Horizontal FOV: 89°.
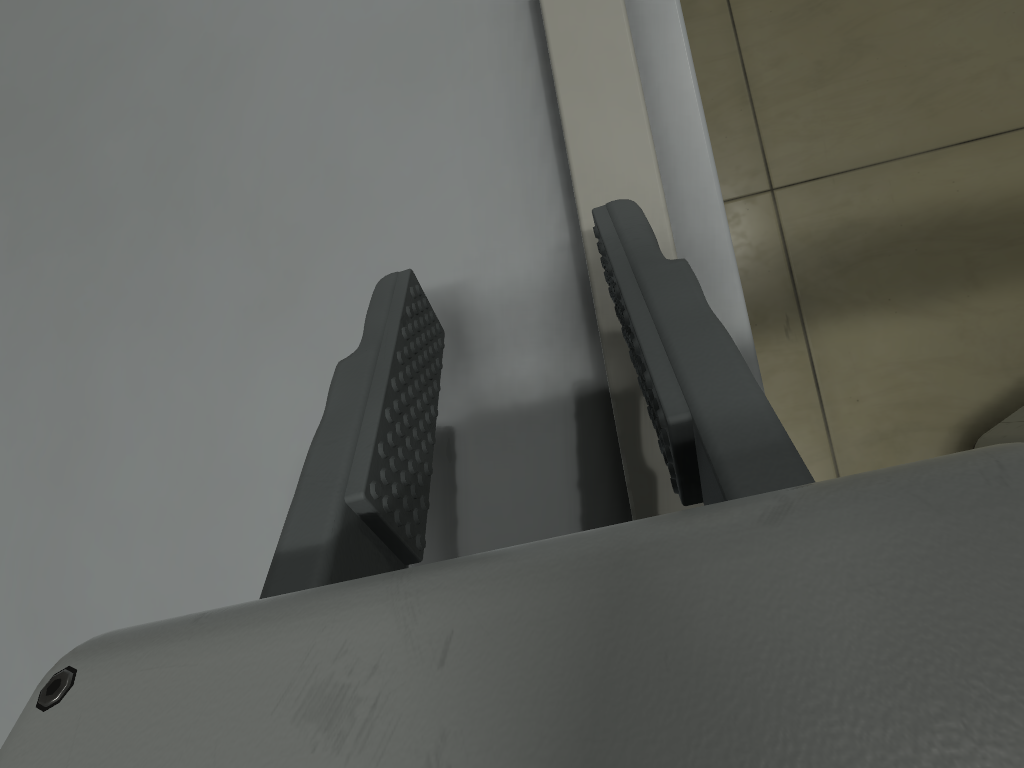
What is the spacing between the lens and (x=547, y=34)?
0.17m

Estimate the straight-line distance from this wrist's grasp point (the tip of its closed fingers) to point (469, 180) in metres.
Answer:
0.06

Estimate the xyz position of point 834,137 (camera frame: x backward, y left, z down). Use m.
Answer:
(-0.918, -0.569, -0.435)

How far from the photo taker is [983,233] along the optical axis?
84.5 cm

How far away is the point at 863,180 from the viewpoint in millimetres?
899

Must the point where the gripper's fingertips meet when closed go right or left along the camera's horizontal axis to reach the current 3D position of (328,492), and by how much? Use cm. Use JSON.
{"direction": "left", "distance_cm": 2.8}

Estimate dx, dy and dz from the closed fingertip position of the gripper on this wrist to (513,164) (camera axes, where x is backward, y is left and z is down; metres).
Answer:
(-0.038, -0.001, -0.041)

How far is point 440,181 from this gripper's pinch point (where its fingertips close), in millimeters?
64

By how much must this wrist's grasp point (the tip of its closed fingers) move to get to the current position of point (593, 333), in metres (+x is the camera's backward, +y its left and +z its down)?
(-0.025, -0.027, 0.019)

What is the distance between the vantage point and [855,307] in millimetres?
883

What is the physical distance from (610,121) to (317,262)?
0.12 meters

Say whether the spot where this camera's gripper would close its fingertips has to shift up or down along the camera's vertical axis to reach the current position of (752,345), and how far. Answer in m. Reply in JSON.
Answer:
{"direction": "down", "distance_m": 0.023}

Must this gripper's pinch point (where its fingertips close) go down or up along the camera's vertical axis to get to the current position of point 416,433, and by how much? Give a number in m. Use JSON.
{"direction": "down", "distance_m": 0.045}

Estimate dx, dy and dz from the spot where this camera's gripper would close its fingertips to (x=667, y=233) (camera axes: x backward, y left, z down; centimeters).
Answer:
(-0.7, -4.5, -0.8)

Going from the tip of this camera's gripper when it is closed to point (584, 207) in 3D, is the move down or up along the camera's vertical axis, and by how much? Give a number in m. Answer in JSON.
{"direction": "up", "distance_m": 0.018}

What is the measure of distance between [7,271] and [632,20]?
0.952ft

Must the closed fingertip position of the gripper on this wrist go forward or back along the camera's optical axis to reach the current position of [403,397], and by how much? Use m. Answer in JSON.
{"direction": "back", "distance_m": 0.038}

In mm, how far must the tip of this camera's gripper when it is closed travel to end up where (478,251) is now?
42

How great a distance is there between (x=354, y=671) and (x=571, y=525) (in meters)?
0.12

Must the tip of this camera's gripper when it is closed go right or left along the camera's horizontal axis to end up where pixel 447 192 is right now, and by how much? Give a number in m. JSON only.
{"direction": "left", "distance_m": 0.023}
